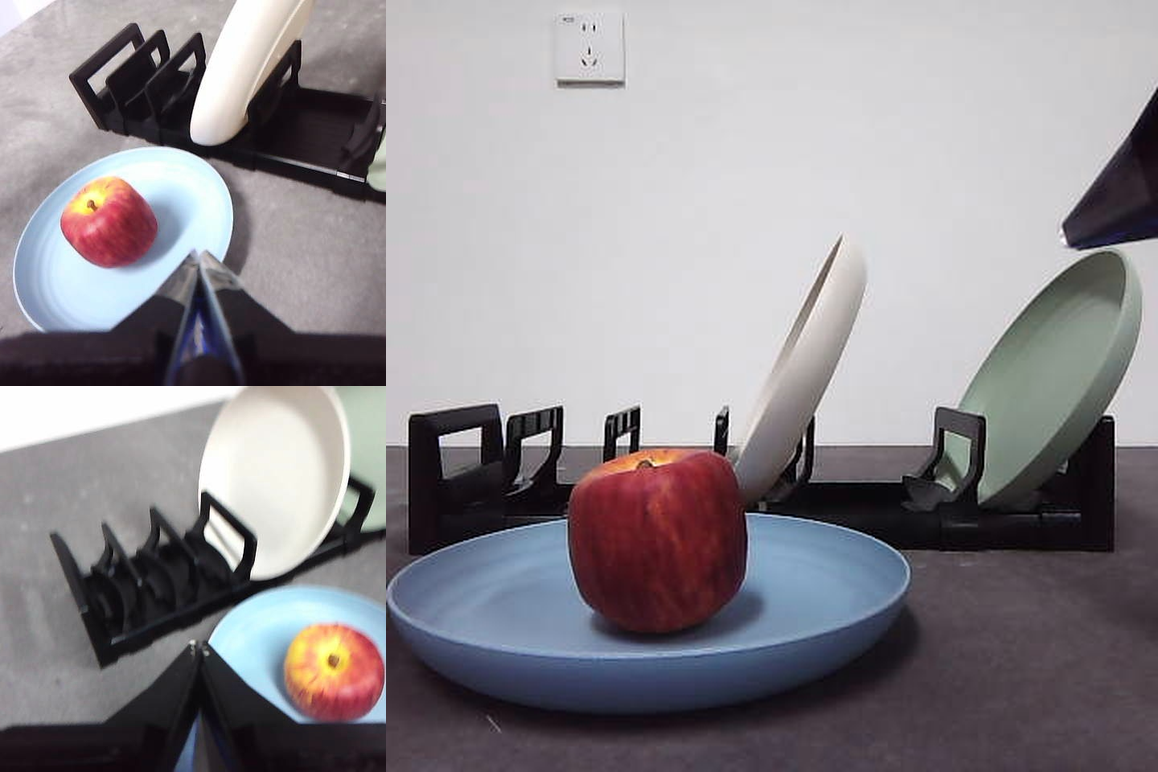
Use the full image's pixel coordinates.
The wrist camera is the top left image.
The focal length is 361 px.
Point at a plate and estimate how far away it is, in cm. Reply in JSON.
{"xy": [177, 202], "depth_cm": 34.6}
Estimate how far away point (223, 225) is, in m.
0.304
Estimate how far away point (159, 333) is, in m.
0.063
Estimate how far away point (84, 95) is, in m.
0.422
